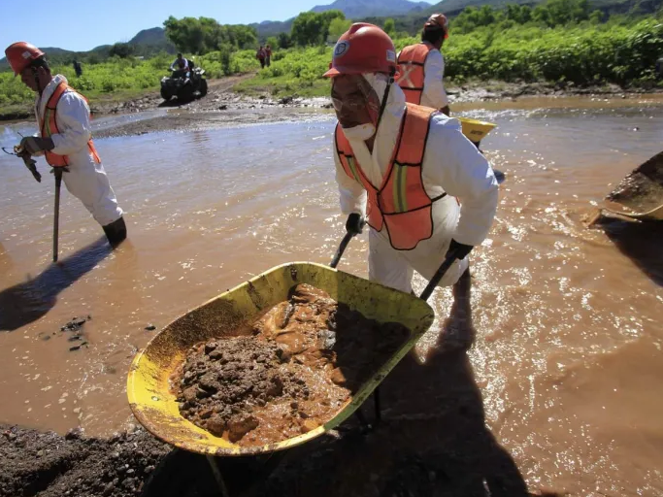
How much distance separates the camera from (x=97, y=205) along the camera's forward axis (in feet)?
15.3

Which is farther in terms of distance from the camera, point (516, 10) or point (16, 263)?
point (516, 10)

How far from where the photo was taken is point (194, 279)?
162 inches

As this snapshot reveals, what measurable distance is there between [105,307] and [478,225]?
10.8 feet

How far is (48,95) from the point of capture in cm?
410

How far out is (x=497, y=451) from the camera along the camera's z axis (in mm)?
2157

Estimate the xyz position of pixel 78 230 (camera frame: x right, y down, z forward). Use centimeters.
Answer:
(-328, -23, 552)

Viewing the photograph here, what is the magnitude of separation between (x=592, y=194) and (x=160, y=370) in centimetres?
509

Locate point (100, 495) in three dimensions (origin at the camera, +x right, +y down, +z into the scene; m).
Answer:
(-1.16, 1.24, 2.11)

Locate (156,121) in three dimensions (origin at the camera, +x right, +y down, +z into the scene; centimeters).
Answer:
(-548, -396, 1346)

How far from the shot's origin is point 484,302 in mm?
3344

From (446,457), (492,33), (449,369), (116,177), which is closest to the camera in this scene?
(446,457)

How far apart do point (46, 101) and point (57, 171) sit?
26.9 inches

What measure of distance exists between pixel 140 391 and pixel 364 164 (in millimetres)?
1476

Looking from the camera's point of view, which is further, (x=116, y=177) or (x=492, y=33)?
(x=492, y=33)

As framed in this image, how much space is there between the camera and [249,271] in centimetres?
418

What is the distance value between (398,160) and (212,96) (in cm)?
1814

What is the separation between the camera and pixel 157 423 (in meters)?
1.55

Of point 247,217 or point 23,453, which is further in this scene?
point 247,217

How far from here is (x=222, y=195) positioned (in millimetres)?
6249

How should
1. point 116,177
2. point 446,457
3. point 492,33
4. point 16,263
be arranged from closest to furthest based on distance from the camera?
point 446,457 → point 16,263 → point 116,177 → point 492,33

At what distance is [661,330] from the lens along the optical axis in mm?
2895

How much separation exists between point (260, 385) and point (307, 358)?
1.13 feet
